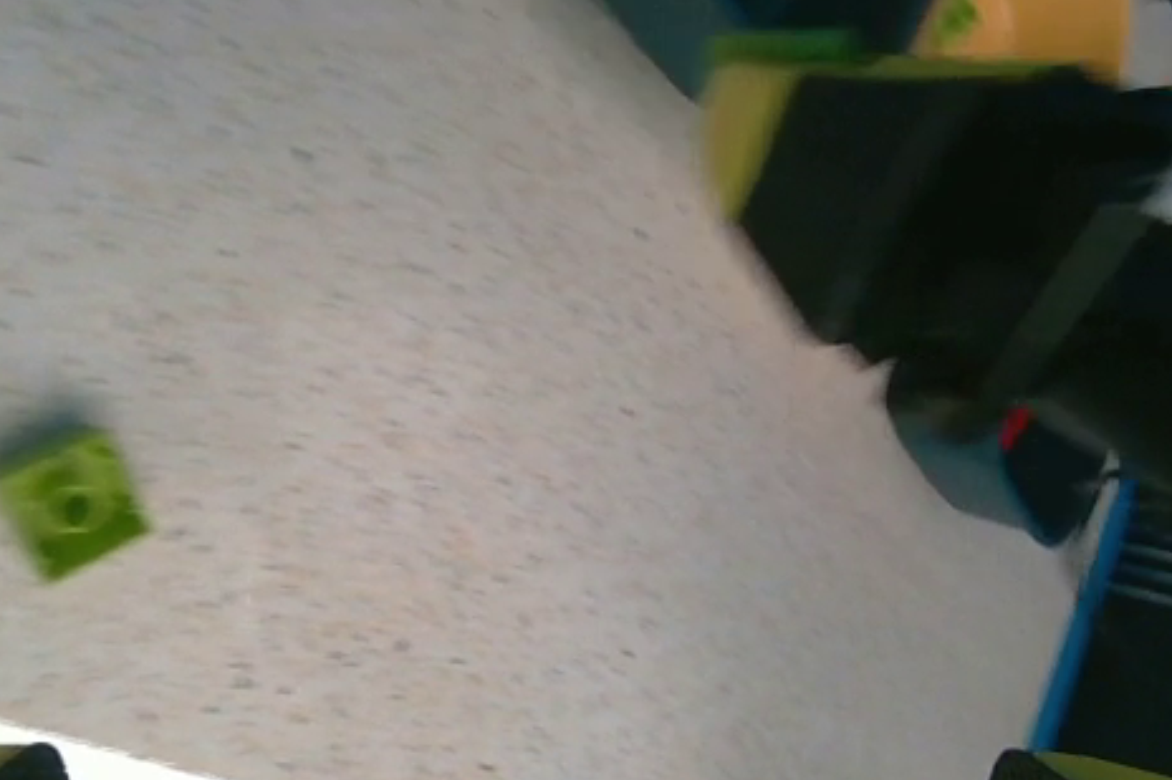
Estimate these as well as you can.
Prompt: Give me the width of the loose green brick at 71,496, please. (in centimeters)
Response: roughly 3.1 cm

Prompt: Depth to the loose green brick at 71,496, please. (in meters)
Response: It's 0.262 m away.

